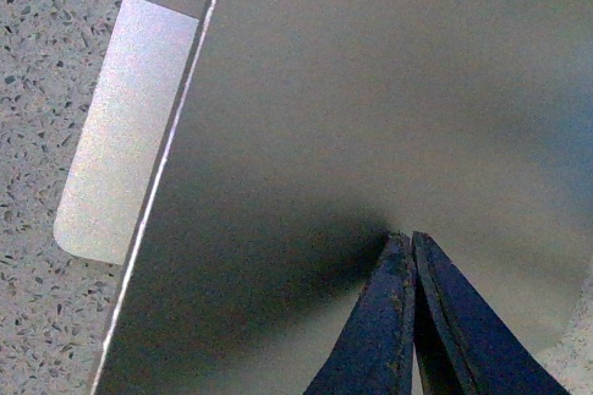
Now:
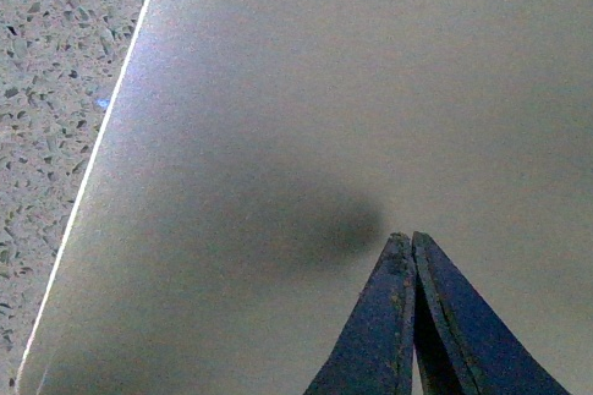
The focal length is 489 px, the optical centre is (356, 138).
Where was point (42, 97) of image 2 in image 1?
[34, 83]
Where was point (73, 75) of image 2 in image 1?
[60, 64]
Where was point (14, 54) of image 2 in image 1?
[10, 48]
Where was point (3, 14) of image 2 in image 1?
[0, 16]
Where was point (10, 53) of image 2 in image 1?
[7, 47]
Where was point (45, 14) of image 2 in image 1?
[35, 15]
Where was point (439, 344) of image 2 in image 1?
on the gripper
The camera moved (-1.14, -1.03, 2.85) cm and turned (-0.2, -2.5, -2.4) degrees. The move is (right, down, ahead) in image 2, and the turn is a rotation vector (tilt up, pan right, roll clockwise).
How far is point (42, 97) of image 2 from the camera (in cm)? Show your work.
Match in image 1: (34, 83)
Lens distortion: small
Without the rotation = (34, 83) rotated by (0.2, 2.5, 2.4) degrees = (66, 70)
Shift in y = 70 - 97 = -27 px
Pixels from centre = 70 - 138 = -68 px
Depth = (focal length * move down - pixels from centre * move ahead) / shift = (489 * (-1.03) - (-68) * 2.85) / (-27) = (-503.67 - (-193.8)) / (-27) = -309.87 / (-27) = 11.5 cm
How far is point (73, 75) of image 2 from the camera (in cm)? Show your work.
Match in image 1: (60, 64)
Lens distortion: small
Without the rotation = (60, 64) rotated by (0.2, 2.5, 2.4) degrees = (92, 53)
Shift in y = 53 - 75 = -22 px
Pixels from centre = 53 - 138 = -85 px
Depth = (focal length * move down - pixels from centre * move ahead) / shift = (489 * (-1.03) - (-85) * 2.85) / (-22) = (-503.67 - (-242.25)) / (-22) = -261.42 / (-22) = 11.9 cm
